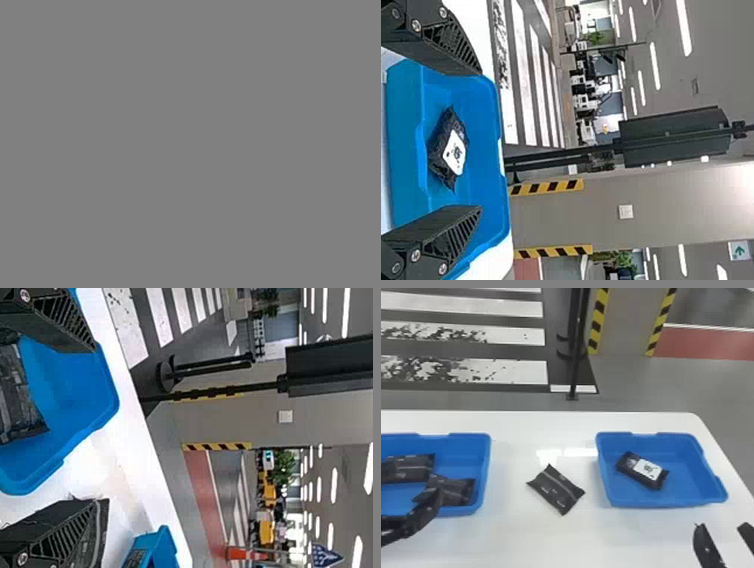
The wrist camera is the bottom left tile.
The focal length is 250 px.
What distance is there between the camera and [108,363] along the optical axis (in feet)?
1.783

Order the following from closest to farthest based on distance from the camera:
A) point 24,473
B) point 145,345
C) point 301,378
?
1. point 24,473
2. point 301,378
3. point 145,345

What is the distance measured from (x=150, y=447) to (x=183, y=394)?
1134mm

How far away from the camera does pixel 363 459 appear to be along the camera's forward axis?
15.314 feet

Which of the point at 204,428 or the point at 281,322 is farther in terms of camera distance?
the point at 281,322

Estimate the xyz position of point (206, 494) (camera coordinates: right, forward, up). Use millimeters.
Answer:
(313, 3861, -1026)

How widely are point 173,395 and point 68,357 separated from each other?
1.430 m

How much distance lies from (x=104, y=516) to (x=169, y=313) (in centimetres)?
278.9

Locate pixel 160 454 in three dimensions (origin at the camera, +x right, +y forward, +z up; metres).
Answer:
(-0.255, 2.469, -0.256)

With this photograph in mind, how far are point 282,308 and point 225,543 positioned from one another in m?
9.286

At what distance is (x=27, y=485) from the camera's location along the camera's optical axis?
0.281 meters

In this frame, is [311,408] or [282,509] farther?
[282,509]

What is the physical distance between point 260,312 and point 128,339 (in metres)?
9.656

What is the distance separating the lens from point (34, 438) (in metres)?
0.350

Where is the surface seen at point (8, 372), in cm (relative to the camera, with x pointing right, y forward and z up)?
(-20.8, 29.5, 6.5)

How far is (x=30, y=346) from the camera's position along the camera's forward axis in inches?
15.23

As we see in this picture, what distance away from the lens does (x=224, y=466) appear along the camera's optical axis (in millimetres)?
5074

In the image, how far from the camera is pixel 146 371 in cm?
230.6

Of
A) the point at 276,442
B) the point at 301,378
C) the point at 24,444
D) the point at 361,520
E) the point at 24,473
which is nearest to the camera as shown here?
the point at 24,473

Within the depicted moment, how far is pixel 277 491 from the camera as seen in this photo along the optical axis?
32.114 feet

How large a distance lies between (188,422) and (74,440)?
2453 mm

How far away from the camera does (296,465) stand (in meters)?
9.618
